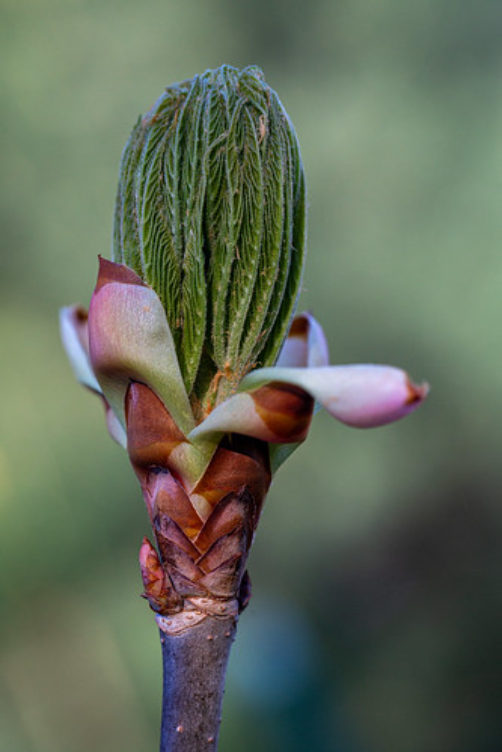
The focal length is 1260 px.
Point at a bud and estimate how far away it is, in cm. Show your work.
Pixel: (214, 225)
Edge pixels: (208, 71), (223, 397)
Size in the image = √((223 - 208)² + (397 - 71)²) = 326 px
Real size ≈ 2.9 cm
Depth = focal length · real size / size in the image = 1260 · 2.9 / 326 = 11.2 cm
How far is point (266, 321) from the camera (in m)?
0.115
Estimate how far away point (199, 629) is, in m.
0.109
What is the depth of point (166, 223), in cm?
11.3
